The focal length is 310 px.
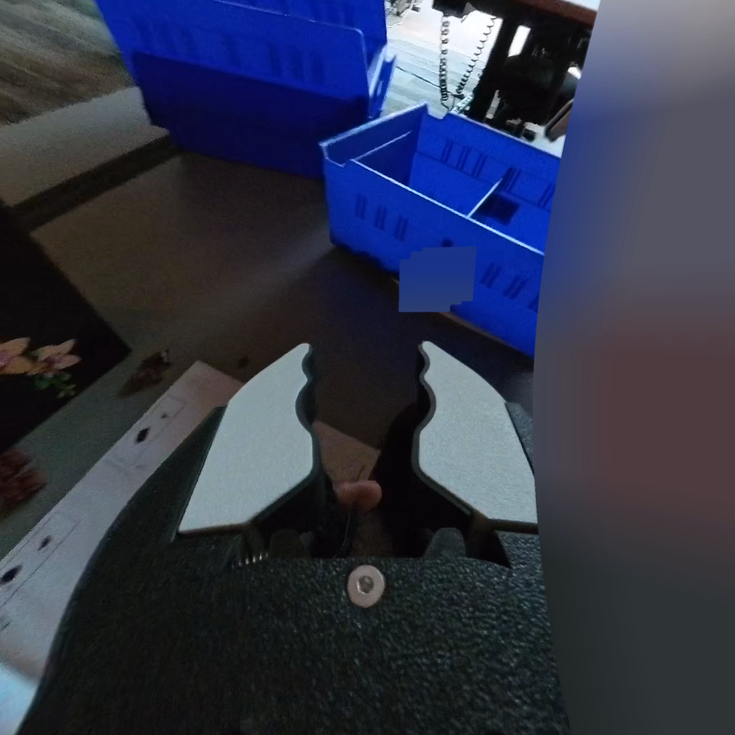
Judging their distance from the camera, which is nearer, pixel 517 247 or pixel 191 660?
pixel 191 660

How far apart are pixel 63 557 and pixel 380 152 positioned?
442mm

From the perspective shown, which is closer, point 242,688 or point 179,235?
point 242,688

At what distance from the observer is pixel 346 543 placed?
0.210 meters

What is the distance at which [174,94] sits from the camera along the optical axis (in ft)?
1.218

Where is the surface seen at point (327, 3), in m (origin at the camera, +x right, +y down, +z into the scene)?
(-0.055, -0.500, 0.429)

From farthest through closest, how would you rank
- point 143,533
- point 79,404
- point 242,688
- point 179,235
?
point 179,235
point 79,404
point 143,533
point 242,688

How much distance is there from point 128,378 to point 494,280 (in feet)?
1.039

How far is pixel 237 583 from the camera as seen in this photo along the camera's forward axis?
0.166 ft

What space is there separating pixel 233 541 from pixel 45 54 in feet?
10.750

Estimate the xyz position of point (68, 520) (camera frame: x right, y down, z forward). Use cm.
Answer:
(-19.1, 9.7, 20.1)

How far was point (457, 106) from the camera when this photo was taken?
6.960ft

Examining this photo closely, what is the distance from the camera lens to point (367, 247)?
1.101ft

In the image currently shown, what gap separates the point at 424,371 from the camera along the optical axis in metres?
0.107

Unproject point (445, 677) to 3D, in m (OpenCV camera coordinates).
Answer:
(0.010, 0.040, 0.041)

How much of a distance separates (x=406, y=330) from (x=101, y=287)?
0.969ft

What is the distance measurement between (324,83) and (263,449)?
0.425 metres

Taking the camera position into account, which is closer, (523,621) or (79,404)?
(523,621)

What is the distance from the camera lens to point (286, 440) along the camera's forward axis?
0.081 m

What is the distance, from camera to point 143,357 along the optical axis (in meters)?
0.267

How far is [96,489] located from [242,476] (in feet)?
0.708

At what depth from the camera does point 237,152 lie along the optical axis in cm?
42.2

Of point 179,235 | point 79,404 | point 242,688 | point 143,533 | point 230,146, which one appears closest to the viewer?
point 242,688
